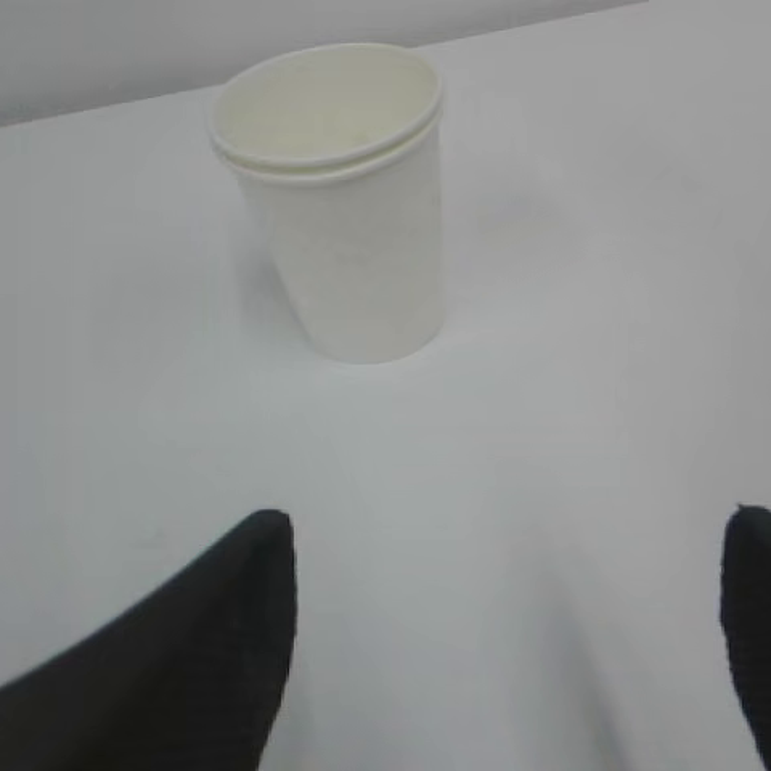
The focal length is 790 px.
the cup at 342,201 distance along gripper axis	12.8 centimetres
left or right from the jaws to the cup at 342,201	left
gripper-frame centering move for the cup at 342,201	left: 4.7 centimetres / up: 3.7 centimetres
